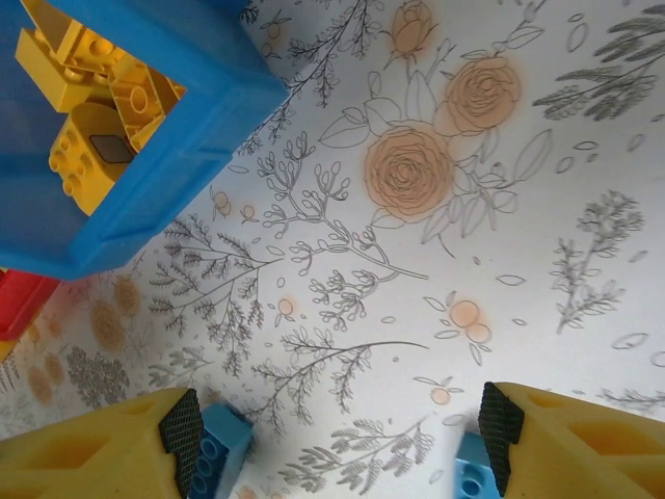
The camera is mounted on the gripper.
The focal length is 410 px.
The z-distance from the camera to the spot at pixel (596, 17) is 13.2 centimeters.
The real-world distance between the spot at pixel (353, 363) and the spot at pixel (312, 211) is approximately 7.9 centimeters.
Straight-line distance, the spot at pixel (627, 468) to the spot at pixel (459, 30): 14.9 centimeters.
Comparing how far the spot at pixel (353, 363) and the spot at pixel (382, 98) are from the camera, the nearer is the spot at pixel (382, 98).
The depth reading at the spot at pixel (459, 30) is 15.2 centimeters.
